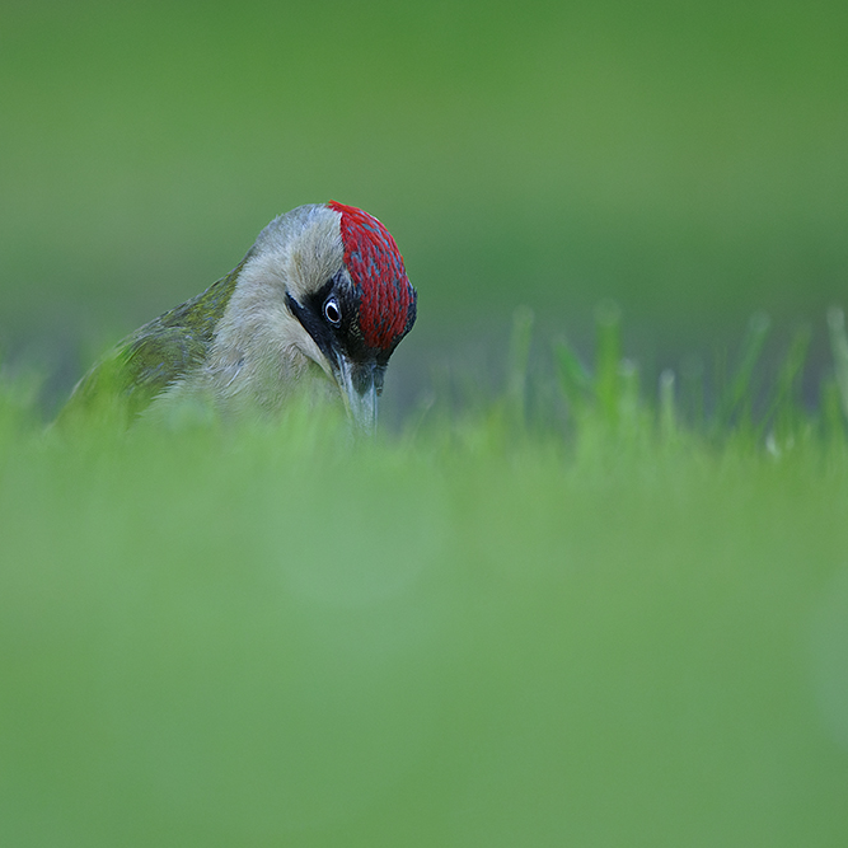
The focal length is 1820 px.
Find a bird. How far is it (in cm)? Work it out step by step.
Location: (271, 328)
Endpoints: (57, 420), (406, 272)
Span in the image = √((406 - 57)² + (420 - 272)²) = 379 px
Physical span ≈ 9.3 cm
Distance from the camera = focal length × physical span / span in the image = 1820 × 9.3 / 379 = 44.7 cm
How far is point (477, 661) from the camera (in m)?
0.275
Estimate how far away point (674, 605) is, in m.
0.288
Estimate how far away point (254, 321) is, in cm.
45.2
